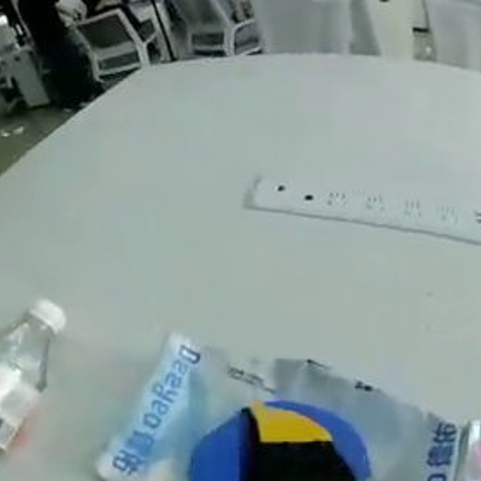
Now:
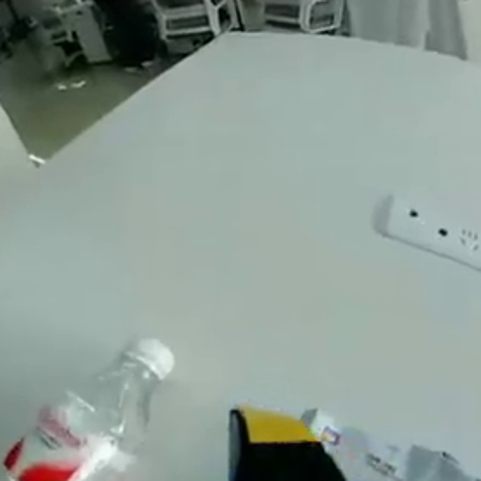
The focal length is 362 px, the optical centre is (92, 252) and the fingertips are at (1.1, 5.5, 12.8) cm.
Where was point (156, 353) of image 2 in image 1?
[49, 311]
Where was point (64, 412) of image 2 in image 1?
out of view
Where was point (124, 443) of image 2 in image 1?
[29, 377]
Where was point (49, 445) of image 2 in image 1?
out of view
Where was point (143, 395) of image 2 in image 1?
[44, 345]
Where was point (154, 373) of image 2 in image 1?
[49, 326]
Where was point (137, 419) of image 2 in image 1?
[37, 360]
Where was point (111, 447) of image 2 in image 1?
[15, 376]
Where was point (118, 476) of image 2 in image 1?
[27, 405]
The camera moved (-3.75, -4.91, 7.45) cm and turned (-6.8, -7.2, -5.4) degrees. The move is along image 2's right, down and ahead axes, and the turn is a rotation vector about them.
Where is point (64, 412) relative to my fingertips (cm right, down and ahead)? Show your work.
In image 1: out of view, so can't triangulate
Estimated depth: about 18.0 cm
Right of the camera: about -1.5 cm
Down from the camera: about 8.6 cm
Offset = (right, down, depth) - fingertips = (-1.5, 8.6, 18.0) - (1.1, 5.5, 12.8) = (-2.6, 3.1, 5.2) cm
Would the fingertips close on that exact spot? no
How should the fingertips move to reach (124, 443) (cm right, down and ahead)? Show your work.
In image 1: (29, 377)
Lens distortion: too large to triangulate
Estimated depth: about 17.2 cm
Right of the camera: about 1.7 cm
Down from the camera: about 10.1 cm
Offset = (right, down, depth) - fingertips = (1.7, 10.1, 17.2) - (1.1, 5.5, 12.8) = (0.6, 4.6, 4.4) cm
Would the fingertips close on that exact spot? no
